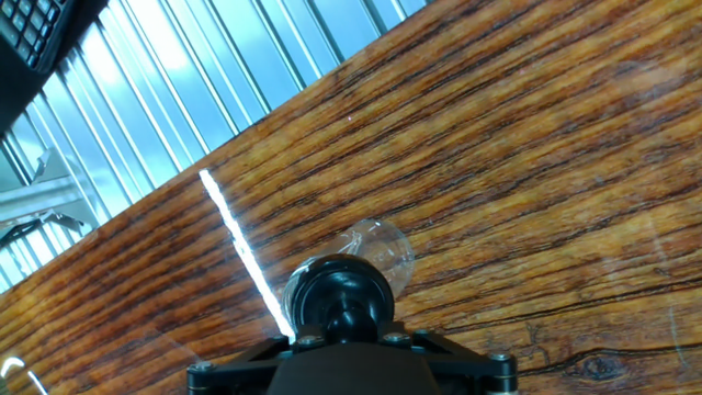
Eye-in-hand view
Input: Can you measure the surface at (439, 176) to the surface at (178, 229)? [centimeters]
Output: approx 28 cm
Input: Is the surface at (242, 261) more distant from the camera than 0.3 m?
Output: Yes.
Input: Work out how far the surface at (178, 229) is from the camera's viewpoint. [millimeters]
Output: Close to 497 mm.
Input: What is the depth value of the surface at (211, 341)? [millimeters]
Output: Roughly 521 mm from the viewpoint.
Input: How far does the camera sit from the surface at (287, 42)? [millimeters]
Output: It's 393 mm away.
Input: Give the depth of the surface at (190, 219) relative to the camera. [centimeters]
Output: The camera is 49 cm from the surface at (190, 219).
